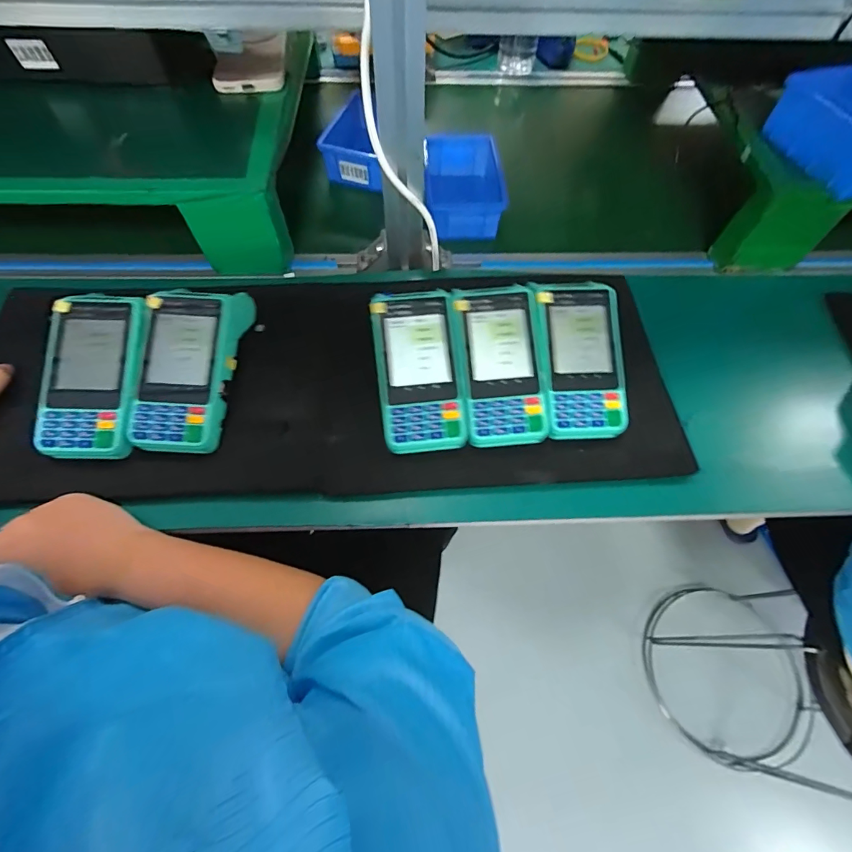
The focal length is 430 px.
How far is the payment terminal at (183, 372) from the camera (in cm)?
40.5
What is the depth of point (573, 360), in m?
0.390
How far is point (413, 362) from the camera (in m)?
0.391
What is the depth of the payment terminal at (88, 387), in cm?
39.5
